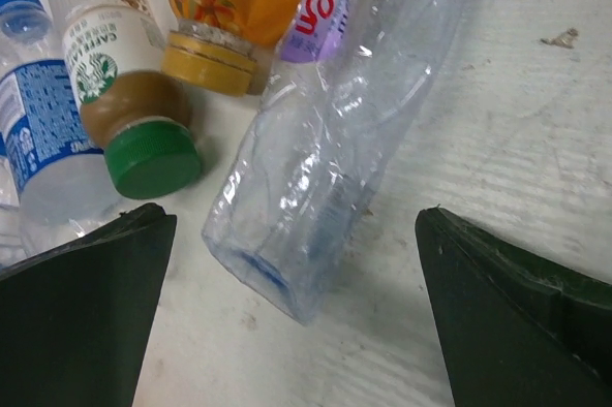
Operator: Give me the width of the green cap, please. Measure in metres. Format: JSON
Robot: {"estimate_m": 0.038}
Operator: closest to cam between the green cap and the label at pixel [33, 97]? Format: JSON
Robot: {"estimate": "green cap"}
